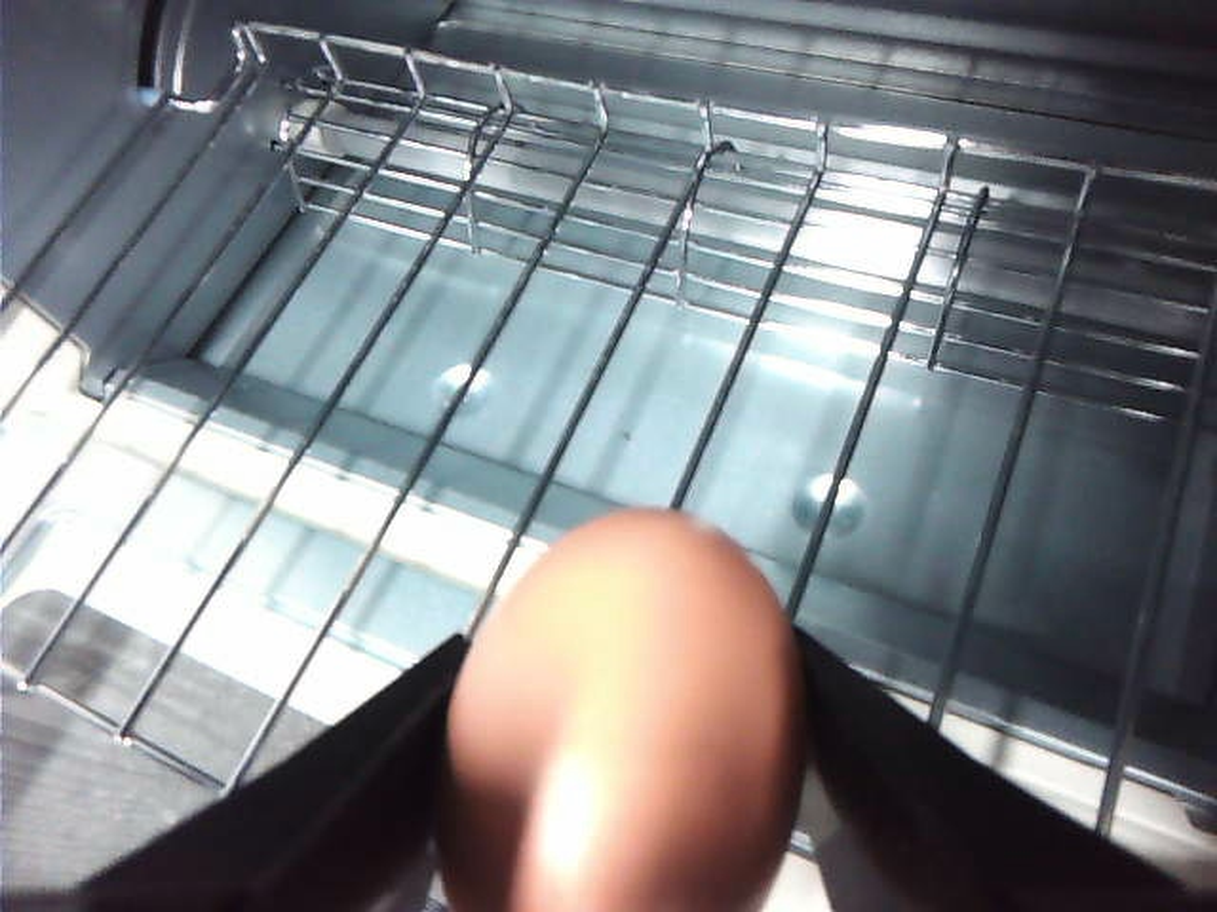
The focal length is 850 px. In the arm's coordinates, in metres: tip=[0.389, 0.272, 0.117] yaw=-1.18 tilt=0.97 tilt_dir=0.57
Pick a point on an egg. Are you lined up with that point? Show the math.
Egg: pixel (628, 722)
Where the gripper would land if it went straight down: (630, 659)
Gap right in the picture ≈ 0.007 m
Gap up in the picture ≈ -0.019 m
Picture right, in the arm's axes = (cos(yaw), sin(yaw)) = (cos(-1.18), sin(-1.18)) = (0.381, -0.925)
Picture up, in the arm's axes = (-sin(yaw), cos(yaw)) = (0.925, 0.381)
Move = gap right × picture right + gap up × picture up = 0.007 × (0.381, -0.925) + (-0.019) × (0.925, 0.381) = (-0.015, -0.014) m
Target = tip + move = (0.389, 0.272) + (-0.015, -0.014) = (0.374, 0.258) m
Distance to move = √((-0.015)² + (-0.014)²) = 0.021 m
Lined up (within 0.02 m)? 0.021 ≥ 0.02, so no
